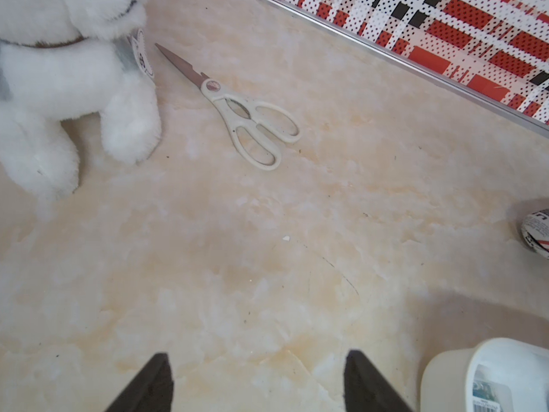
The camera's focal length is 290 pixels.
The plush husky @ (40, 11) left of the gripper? yes
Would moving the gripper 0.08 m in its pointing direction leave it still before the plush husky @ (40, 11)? yes
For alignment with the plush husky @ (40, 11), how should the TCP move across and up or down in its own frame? left: 0.107 m, then up: 0.102 m
